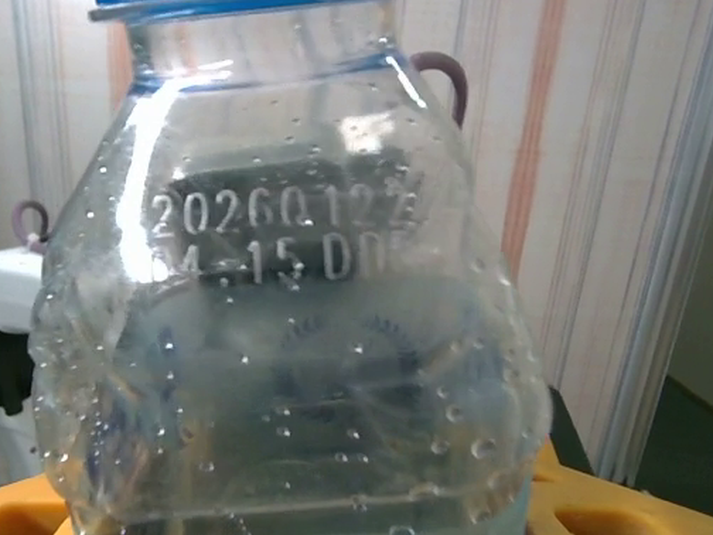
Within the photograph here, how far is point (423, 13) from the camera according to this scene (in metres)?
0.69

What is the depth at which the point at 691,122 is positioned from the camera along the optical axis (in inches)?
30.98

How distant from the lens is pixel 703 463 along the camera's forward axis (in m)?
2.23

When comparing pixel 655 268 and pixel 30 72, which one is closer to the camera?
pixel 30 72

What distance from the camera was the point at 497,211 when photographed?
0.79 meters

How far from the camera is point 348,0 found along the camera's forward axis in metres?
0.06

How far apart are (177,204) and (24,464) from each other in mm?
473

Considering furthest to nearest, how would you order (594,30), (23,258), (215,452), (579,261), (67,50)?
(579,261) > (594,30) > (67,50) > (23,258) > (215,452)

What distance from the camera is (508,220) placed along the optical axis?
0.79 metres

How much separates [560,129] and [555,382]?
389mm

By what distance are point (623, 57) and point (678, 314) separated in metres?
0.38

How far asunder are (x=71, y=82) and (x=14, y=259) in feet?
1.18

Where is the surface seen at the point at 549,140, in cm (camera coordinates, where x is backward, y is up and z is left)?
(-76.8, 17.0, -25.8)

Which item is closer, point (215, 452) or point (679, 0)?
point (215, 452)

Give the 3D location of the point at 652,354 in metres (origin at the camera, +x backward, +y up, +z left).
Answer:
(-0.880, -0.133, -0.450)

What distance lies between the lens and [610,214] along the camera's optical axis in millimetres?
818

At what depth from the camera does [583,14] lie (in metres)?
0.72

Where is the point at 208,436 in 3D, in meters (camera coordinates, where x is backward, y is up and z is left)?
(-0.050, -0.016, 0.014)

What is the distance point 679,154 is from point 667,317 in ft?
0.78

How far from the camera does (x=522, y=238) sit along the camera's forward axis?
80.7cm

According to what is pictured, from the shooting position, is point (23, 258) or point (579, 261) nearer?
point (23, 258)

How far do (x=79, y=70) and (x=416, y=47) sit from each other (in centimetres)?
40.7

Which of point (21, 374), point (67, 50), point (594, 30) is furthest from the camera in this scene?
point (594, 30)
